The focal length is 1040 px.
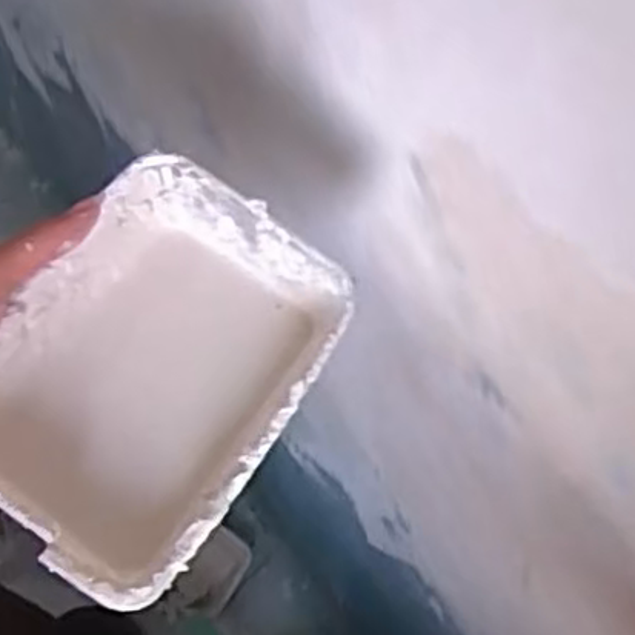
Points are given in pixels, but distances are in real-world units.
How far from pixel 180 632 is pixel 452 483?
0.733 metres

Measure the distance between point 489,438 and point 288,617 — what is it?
85.2 cm

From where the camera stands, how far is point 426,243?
0.518 metres

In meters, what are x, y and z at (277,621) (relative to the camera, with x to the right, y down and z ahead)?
(-0.053, 0.403, 1.351)

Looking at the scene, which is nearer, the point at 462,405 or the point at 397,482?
the point at 462,405

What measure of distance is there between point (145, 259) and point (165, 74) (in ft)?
0.859

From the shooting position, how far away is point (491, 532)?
0.647m

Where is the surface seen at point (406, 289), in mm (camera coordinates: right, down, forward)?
(47, -14, 570)

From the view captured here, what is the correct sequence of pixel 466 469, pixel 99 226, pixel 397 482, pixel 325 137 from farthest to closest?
1. pixel 397 482
2. pixel 466 469
3. pixel 325 137
4. pixel 99 226

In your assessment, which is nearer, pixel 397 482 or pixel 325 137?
pixel 325 137

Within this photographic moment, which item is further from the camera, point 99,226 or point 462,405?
point 462,405

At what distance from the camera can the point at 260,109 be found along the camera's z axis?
63.2cm

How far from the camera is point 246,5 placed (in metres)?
0.560

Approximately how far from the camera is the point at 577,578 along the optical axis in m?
0.581

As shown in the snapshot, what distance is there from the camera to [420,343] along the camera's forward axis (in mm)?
592

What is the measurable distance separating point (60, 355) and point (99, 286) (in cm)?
3.8

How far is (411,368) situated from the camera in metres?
0.629

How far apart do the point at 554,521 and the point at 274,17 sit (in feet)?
0.991

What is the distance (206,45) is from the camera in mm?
648

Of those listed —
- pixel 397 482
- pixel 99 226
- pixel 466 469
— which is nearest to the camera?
pixel 99 226

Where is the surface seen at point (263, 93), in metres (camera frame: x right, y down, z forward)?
(-0.033, -0.131, 0.616)

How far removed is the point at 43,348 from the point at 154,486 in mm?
89

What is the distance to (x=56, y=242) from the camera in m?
0.433
